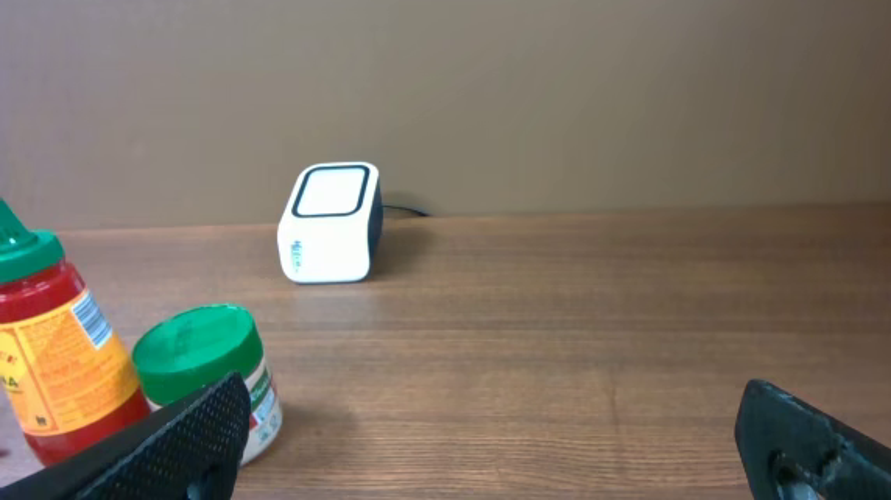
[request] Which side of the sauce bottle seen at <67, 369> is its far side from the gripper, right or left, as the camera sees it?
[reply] Left
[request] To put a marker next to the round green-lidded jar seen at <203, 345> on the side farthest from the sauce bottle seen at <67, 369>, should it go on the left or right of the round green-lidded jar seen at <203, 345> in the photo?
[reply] Right
